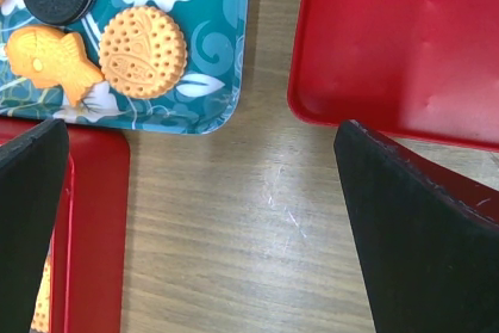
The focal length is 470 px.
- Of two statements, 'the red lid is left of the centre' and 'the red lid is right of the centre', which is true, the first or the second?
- the second
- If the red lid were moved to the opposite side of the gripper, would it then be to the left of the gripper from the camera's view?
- yes
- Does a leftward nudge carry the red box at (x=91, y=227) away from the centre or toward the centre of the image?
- away from the centre
